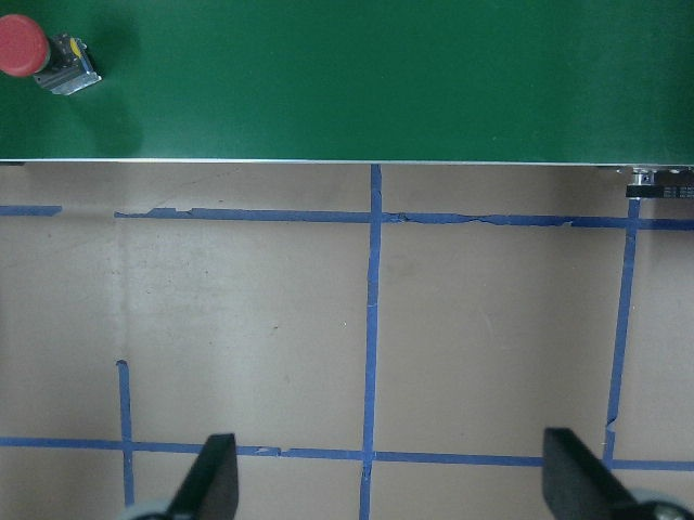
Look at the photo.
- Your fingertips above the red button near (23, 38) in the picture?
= no
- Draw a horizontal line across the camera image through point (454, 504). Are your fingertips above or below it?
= above
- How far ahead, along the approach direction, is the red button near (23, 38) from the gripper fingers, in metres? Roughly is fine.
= 0.20
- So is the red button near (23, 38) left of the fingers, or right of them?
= left
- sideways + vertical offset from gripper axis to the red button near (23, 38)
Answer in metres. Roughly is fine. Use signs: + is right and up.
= -0.24, 0.19
